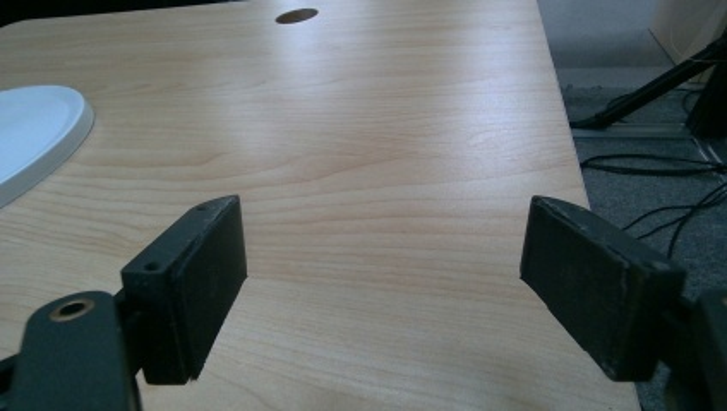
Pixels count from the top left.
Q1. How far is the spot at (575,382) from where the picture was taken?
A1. 0.112 m

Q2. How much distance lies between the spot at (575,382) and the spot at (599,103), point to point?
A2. 1.514 m

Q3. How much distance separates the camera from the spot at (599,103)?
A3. 1.334 m

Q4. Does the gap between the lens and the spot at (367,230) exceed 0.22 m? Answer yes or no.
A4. No

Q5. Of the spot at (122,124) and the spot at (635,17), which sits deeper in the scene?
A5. The spot at (635,17)

